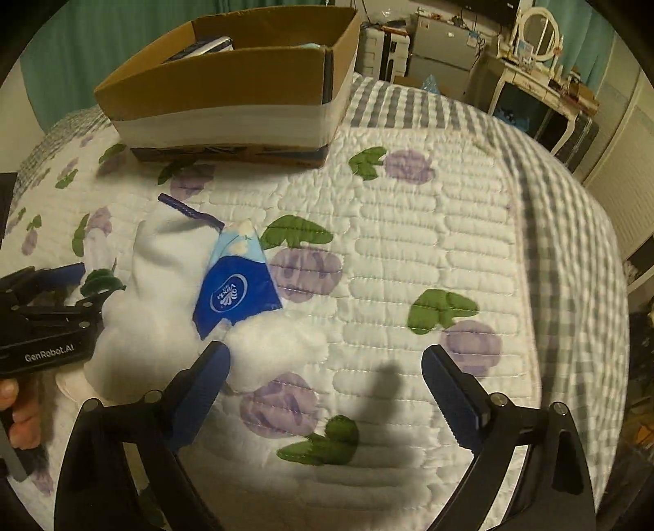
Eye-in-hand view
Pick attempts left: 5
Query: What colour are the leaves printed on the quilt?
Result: Green
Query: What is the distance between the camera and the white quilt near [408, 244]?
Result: 16.5 centimeters
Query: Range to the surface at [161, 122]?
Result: 14.7 centimeters
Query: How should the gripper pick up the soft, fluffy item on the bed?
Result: Grip gently, without pulling the fluff
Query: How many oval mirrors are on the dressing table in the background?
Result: There is one oval mirror.
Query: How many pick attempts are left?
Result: There are 5 pick attempts left.
